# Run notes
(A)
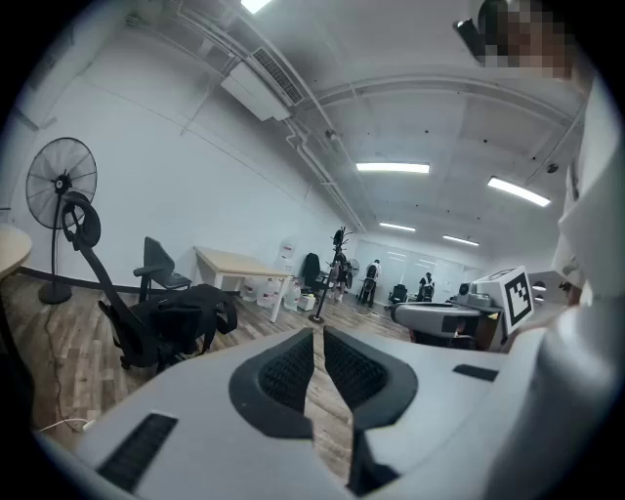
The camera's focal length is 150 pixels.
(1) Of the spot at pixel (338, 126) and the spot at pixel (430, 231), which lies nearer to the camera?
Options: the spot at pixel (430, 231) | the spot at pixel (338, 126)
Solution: the spot at pixel (338, 126)
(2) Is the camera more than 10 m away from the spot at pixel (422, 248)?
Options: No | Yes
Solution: No
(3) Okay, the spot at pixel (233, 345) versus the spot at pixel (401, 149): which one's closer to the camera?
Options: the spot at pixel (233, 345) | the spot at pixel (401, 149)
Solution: the spot at pixel (233, 345)
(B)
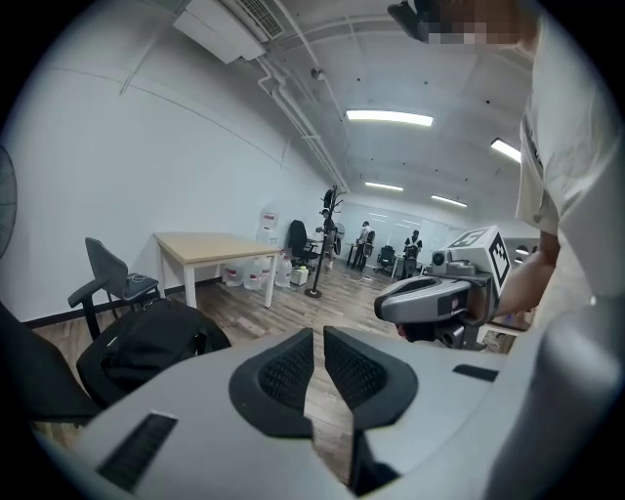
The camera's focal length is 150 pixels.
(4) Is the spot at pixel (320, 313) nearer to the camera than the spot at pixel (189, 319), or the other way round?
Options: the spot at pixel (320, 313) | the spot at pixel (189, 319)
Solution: the spot at pixel (189, 319)
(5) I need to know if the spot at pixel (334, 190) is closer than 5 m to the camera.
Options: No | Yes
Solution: Yes
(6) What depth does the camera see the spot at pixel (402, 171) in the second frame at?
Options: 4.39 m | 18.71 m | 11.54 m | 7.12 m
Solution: 4.39 m
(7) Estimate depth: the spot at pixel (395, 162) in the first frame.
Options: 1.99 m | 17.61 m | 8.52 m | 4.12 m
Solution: 1.99 m
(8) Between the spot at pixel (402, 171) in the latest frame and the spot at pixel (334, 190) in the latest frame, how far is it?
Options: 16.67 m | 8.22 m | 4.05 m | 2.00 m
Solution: 4.05 m
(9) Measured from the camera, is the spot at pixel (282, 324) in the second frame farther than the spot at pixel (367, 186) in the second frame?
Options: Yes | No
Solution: No
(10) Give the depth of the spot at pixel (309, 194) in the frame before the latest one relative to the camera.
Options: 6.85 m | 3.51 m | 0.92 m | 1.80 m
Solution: 3.51 m
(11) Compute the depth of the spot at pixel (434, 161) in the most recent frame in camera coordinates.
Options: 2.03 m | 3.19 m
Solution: 3.19 m
